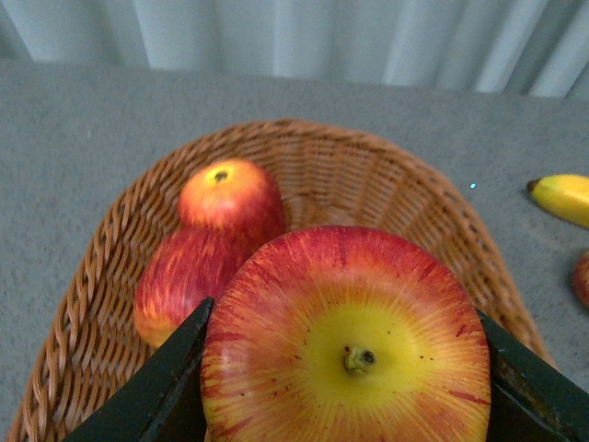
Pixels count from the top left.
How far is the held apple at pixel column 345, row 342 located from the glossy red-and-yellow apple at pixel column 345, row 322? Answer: roughly 4 mm
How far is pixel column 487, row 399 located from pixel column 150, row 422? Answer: roughly 62 mm
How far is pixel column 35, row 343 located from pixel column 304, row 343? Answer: roughly 244 mm
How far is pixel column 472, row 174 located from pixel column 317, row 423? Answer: roughly 353 mm
